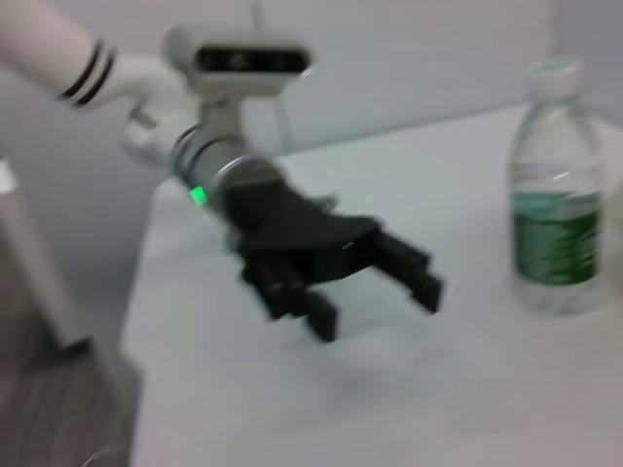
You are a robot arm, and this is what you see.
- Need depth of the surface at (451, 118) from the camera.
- Somewhere near 34.4 in.
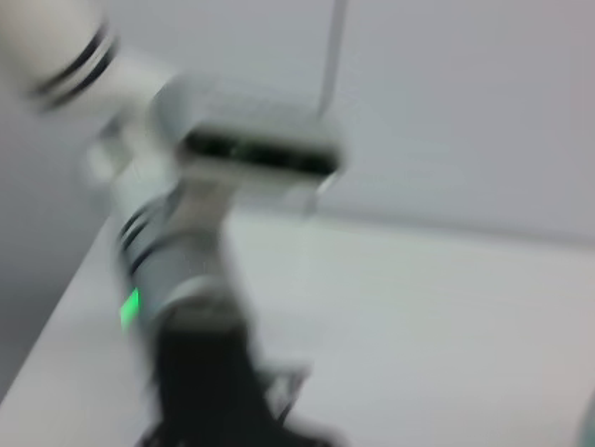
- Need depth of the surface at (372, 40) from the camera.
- Somewhere near 31.9 in.
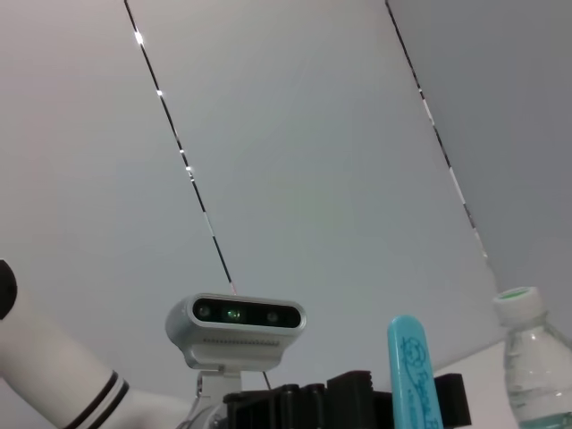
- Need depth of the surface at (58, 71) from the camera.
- Somewhere near 31.1 in.
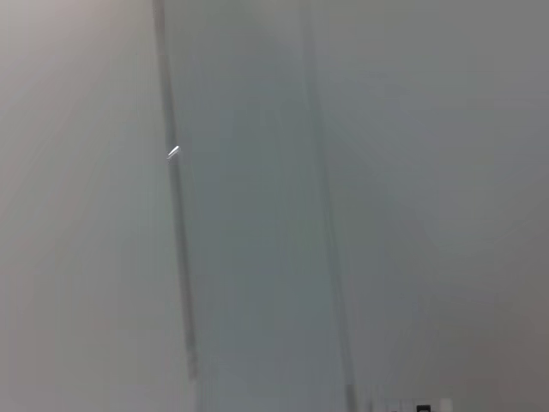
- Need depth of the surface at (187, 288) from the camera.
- Somewhere near 34.5 in.
